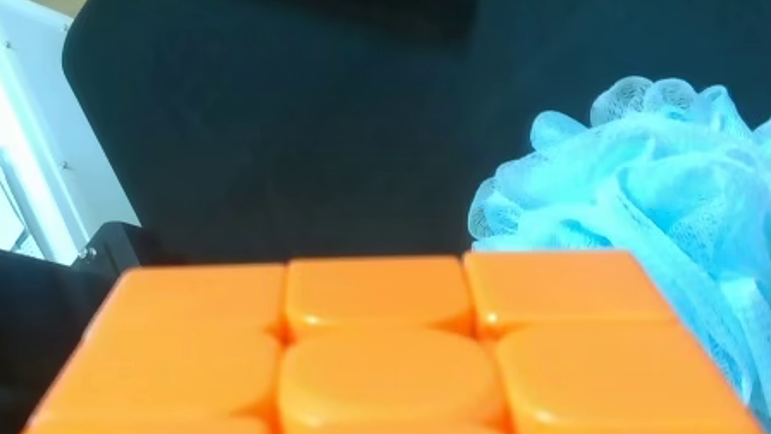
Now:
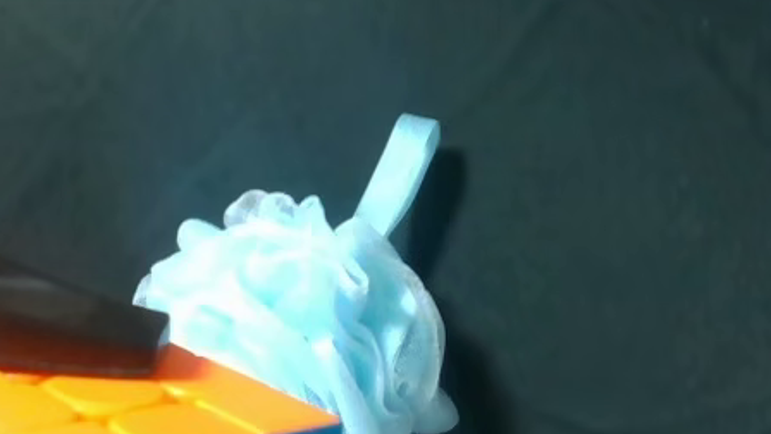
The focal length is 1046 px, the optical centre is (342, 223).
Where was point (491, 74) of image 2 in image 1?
out of view
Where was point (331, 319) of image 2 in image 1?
[757, 251]
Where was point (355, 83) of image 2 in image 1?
out of view
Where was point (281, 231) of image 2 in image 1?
[681, 127]
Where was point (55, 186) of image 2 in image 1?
[375, 73]
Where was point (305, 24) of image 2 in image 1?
out of view
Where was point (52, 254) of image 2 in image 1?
[368, 150]
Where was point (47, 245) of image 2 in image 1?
[363, 140]
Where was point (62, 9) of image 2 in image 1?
out of view
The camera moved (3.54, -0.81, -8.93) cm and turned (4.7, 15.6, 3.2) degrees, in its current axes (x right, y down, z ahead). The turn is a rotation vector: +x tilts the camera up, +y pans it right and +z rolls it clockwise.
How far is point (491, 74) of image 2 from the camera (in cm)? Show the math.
Same point in image 1: out of view, so can't triangulate
Depth by eye ≈ 49.2 cm
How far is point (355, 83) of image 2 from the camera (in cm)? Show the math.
Same point in image 1: out of view, so can't triangulate
Depth by eye ≈ 52.1 cm
